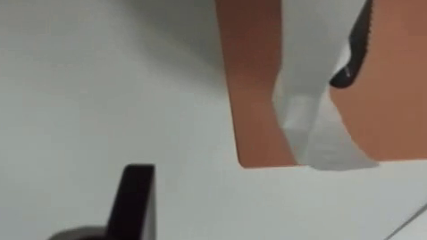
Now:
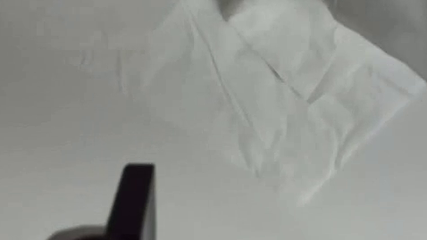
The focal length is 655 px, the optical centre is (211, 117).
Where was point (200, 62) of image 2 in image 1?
out of view
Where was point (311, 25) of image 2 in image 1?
out of view
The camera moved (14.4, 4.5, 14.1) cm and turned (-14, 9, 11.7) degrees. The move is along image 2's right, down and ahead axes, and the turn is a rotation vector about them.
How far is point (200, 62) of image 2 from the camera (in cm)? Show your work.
Match in image 1: out of view, so can't triangulate
Depth by eye ~ 36.8 cm
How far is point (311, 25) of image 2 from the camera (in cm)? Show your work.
Match in image 1: out of view, so can't triangulate
Depth by eye ~ 35.1 cm
